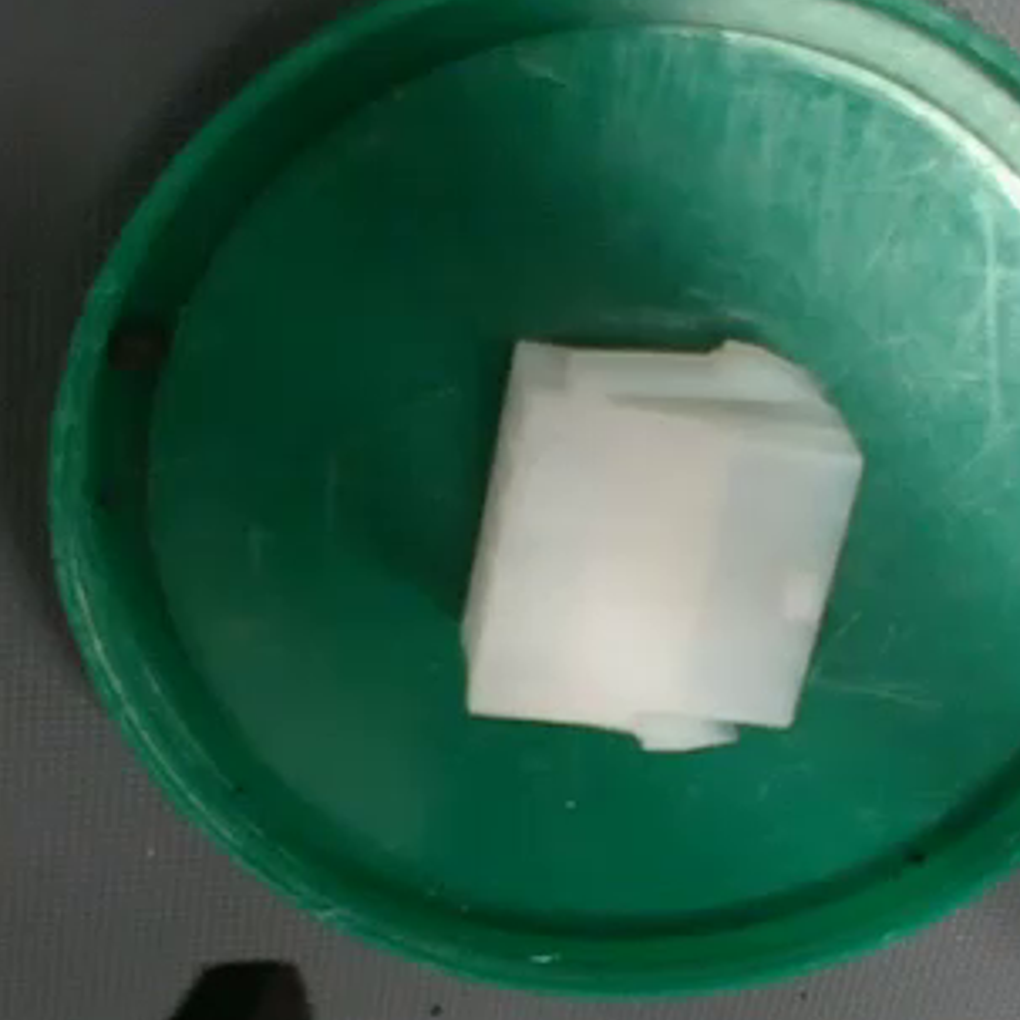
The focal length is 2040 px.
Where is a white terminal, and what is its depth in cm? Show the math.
Location: (661, 543)
Endpoints: (626, 731), (698, 354)
Span in pixels = √((698 - 626)² + (731 - 354)²) = 384 px
Actual span ≈ 2.9 cm
Distance = focal length · actual span / span in pixels = 2040 · 2.9 / 384 = 15.4 cm
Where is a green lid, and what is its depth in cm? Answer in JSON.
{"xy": [257, 836], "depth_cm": 16.4}
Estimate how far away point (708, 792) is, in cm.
16.9
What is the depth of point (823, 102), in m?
0.143
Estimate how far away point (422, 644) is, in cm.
16.0
